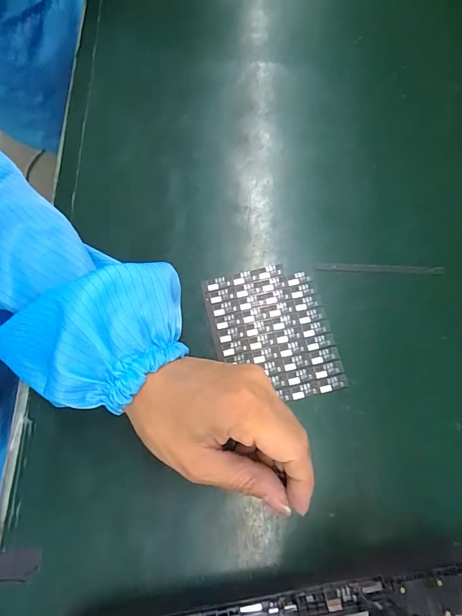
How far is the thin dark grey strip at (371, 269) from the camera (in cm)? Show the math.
Opposite edges: (314, 267), (445, 271)
True size ≈ 10.2 cm
Size in pixels = sqrt((445 - 314)^2 + (271 - 267)^2) = 131 px
Focal length ≈ 380 px
Distance from the camera = focal length * true size / size in pixels = 380 * 10.2 / 131 = 29.6 cm
